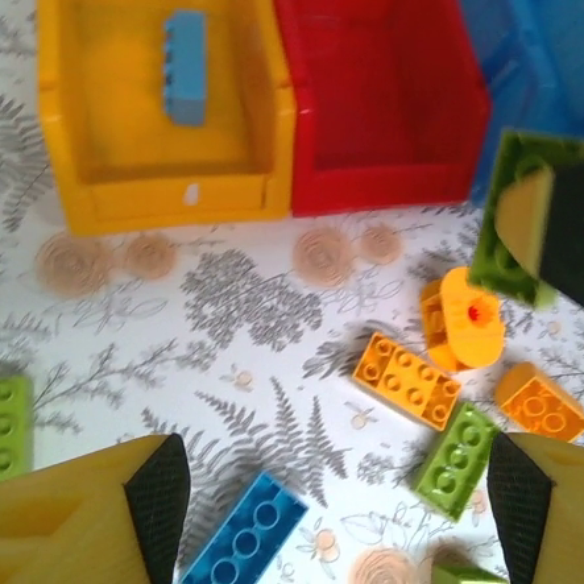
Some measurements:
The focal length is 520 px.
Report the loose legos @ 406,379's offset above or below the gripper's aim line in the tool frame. 11.9 cm down
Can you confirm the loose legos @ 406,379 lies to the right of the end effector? yes
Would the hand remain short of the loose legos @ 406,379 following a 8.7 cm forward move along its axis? yes
